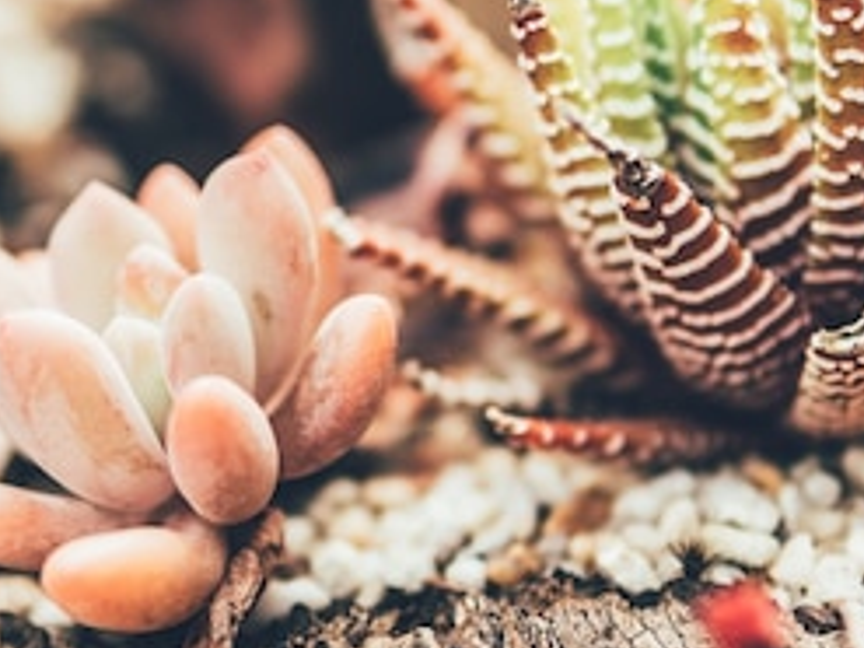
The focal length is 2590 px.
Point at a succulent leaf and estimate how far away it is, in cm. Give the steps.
Position in the image: (264, 257)
Opposite edges: (243, 155), (281, 383)
Size in the image = sqrt((281 - 243)^2 + (383 - 155)^2) = 231 px
Physical size: about 2.4 cm
Depth = focal length * physical size / size in the image = 2590 * 2.4 / 231 = 26.9 cm
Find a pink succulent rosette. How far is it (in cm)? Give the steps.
Position in the image: (159, 380)
Opposite edges: (1, 565), (327, 176)
Size in the image = sqrt((327 - 1)^2 + (565 - 176)^2) = 508 px
Physical size: about 5.1 cm
Depth = focal length * physical size / size in the image = 2590 * 5.1 / 508 = 26.0 cm
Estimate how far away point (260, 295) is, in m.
0.266
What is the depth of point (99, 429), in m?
0.255
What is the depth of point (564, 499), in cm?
28.0
